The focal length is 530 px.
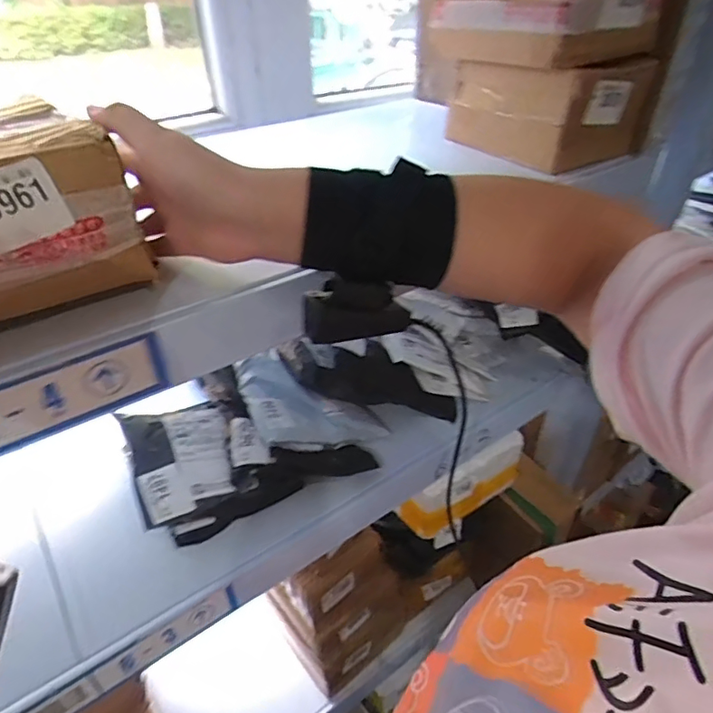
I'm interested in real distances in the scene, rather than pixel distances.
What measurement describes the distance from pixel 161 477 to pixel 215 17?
0.652 m

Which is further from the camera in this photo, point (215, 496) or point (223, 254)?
point (215, 496)

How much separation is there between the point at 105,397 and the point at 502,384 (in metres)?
0.571

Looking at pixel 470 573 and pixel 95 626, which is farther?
pixel 470 573

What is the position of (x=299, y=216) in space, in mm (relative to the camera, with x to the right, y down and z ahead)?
(-34, -83, 314)

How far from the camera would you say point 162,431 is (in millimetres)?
589

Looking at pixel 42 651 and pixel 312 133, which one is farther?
pixel 312 133

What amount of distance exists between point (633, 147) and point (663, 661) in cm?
55.6

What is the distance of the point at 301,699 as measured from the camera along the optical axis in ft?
2.891

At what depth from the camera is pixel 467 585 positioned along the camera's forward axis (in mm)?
998

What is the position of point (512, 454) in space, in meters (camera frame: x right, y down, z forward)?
(0.249, 0.157, 0.843)

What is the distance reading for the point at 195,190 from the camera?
0.305m

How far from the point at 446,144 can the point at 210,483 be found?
509 millimetres

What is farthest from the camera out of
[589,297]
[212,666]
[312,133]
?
[212,666]

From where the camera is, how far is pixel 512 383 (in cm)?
77.9

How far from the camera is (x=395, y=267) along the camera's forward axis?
0.351 metres

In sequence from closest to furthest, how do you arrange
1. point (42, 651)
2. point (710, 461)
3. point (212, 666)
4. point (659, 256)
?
1. point (710, 461)
2. point (659, 256)
3. point (42, 651)
4. point (212, 666)

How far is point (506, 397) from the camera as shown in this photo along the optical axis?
0.766 meters

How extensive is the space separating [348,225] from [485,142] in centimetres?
37.4

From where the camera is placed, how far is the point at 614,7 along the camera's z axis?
0.505m

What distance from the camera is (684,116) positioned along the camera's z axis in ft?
1.989

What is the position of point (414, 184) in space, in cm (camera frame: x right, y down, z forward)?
(3.7, -11.0, 33.7)

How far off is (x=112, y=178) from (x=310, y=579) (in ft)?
1.923
